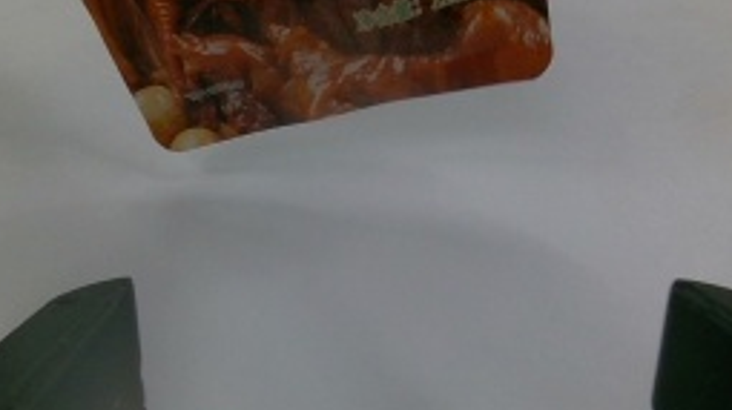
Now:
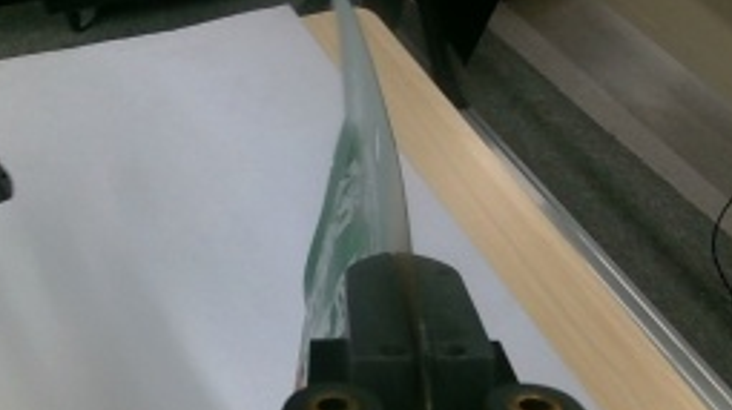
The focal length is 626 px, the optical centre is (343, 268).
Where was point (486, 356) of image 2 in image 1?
on the gripper
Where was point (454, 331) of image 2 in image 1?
on the gripper
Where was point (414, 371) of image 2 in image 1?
on the gripper
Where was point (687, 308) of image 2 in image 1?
out of view
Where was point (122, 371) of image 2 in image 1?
[381, 139]
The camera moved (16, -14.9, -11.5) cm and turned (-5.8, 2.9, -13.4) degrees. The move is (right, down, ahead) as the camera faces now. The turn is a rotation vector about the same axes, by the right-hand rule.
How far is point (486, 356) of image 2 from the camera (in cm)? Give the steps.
Match in image 1: it moves with the camera, so can't triangulate
Estimated depth ≈ 8.1 cm
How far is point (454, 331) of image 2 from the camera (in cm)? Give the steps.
Match in image 1: it moves with the camera, so can't triangulate
Estimated depth ≈ 8.7 cm
